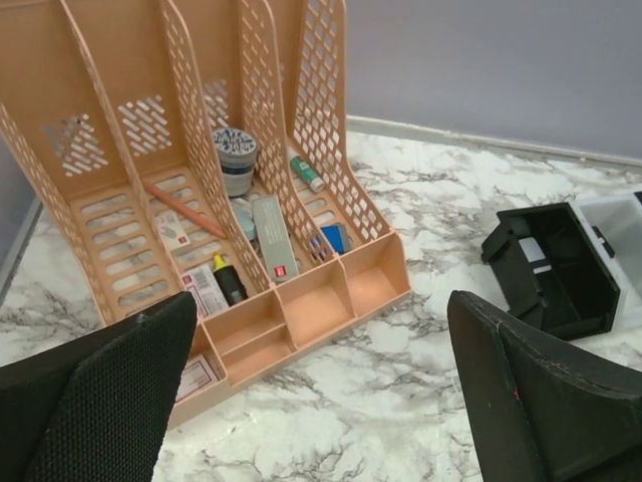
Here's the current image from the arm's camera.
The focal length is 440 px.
Question: To centre the black bin located at 559,286, which direction would be counterproductive to pan, right or left?
Answer: Left

Question: If each half of the frame held a separate inventory, which half's inventory, left or right, would be missing the peach file organiser located at 196,82?
Answer: Right

